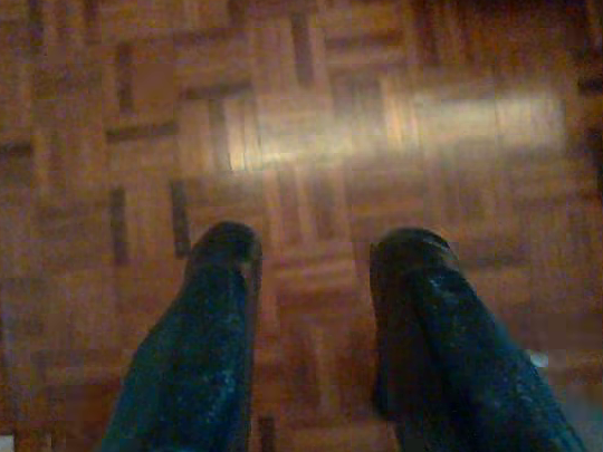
**More than 200 centimeters between the camera and pixel (362, 156)?**
no

**Find out if the wood floor at (292, 124) is farther than 100 centimeters from the camera**
no

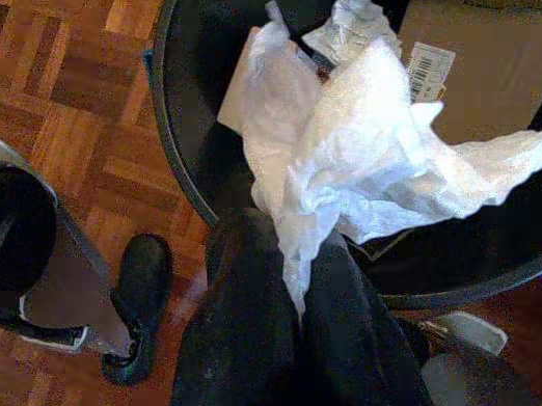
**More than 73 centimeters between the camera and pixel (231, 64)?**
no

**Find out if the bin at (182, 166) is farther than 50 centimeters from the camera**
no

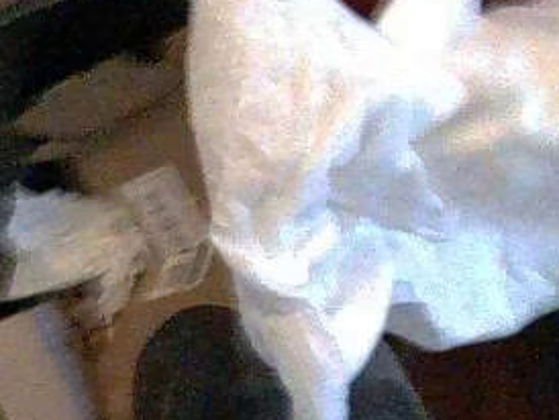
**More than 13 centimeters between the camera and pixel (258, 341)?**
no

**Find out if pixel (54, 264) is farther than 24 centimeters from the camera**
yes

